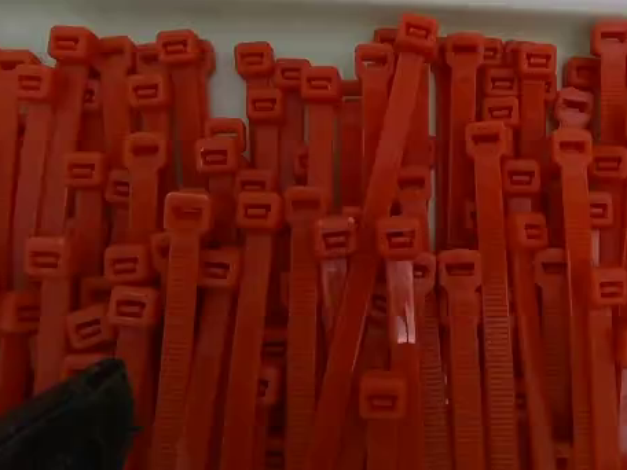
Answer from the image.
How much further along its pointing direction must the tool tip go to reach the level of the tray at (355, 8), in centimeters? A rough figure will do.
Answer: 7 cm
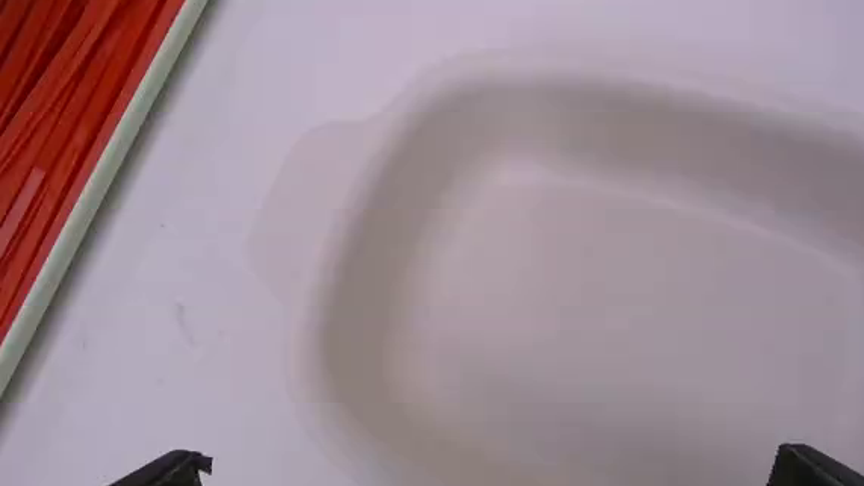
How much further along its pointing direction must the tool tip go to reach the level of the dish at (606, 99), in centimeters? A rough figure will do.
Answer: 12 cm
